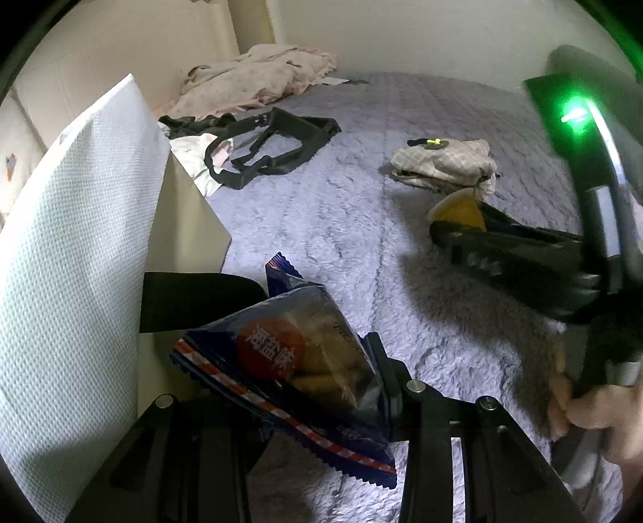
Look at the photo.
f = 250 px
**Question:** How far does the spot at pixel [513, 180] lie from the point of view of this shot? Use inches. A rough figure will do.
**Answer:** 11 inches

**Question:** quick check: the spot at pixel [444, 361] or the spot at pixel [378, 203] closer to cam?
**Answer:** the spot at pixel [444, 361]

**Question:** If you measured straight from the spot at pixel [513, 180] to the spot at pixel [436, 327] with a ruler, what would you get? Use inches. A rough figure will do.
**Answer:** 12 inches

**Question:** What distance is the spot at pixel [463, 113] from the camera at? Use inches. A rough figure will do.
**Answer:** 18 inches

